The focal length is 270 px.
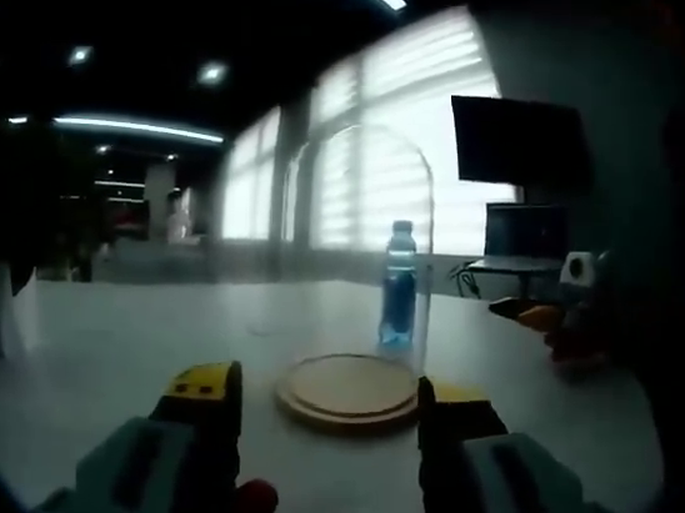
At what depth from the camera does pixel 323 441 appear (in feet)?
0.58

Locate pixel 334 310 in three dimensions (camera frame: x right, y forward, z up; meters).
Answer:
(-0.021, 0.685, -0.141)

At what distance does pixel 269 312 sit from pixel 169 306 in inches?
10.30

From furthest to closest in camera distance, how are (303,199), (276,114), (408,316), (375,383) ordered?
(276,114) → (303,199) → (408,316) → (375,383)

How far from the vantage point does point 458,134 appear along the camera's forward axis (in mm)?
875

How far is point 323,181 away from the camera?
7.249 ft

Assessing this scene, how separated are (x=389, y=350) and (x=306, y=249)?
78.74 inches

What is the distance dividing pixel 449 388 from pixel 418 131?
1.80m

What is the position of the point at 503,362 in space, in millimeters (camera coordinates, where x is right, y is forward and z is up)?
(239, 318, -158)

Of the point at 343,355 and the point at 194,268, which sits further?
the point at 194,268

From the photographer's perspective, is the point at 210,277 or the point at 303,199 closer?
the point at 210,277

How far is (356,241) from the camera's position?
1946 millimetres

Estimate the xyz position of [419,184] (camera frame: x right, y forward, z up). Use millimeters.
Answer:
(487, 1584, 458)

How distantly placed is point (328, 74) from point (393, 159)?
1.45 metres

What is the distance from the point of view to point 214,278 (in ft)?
3.26

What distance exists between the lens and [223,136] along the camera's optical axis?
12.152 ft

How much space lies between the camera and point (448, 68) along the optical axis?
1.36m

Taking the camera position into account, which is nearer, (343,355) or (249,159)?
(343,355)

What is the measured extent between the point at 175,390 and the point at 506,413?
276 mm

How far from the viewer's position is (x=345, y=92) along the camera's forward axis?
210.2cm

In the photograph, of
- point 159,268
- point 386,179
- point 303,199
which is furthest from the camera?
point 303,199

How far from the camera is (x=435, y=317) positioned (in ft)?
2.03

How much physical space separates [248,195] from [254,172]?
31.9 cm
